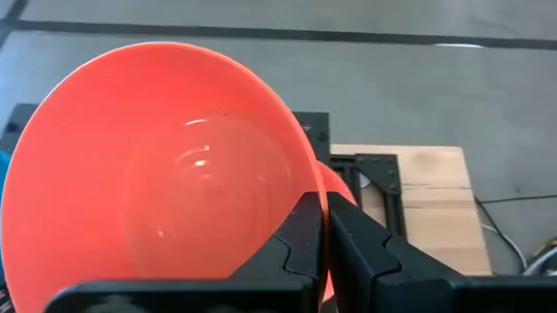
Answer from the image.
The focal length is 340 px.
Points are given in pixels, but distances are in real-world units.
Measure the spot at pixel column 54, row 79 to the spot at pixel column 418, row 209, straight line. A rough figure will do.
1741 millimeters.
Which sits in front relative to the camera, the spot at pixel column 438, row 171 or the spot at pixel column 394, row 121?
The spot at pixel column 438, row 171.
How far is the spot at pixel column 193, row 243 located from the spot at pixel column 438, row 171? A rough figure will do.
433 millimeters.
Of the spot at pixel column 418, row 209 and the spot at pixel column 193, row 243, which sits deeper in the scene?
The spot at pixel column 418, row 209.
Depth estimate for the spot at pixel column 54, row 79, please. A rough figure will do.
1609 millimeters.
Tell me which of the spot at pixel column 226, row 212 and the spot at pixel column 384, row 201 is more distant from the lens.
The spot at pixel column 384, row 201.
What distance separates the spot at pixel column 226, row 212 from the spot at pixel column 394, row 121? A rough figure will do.
1498 millimeters.
